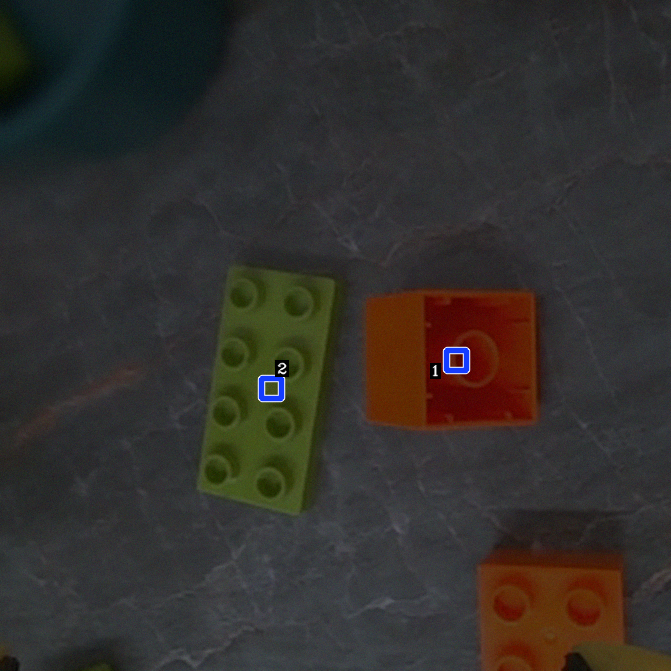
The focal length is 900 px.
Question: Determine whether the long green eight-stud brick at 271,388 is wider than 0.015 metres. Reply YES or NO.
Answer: YES

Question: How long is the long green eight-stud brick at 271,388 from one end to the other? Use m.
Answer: Approximately 0.063 metres

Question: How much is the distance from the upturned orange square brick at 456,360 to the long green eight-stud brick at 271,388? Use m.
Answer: Approximately 0.053 metres

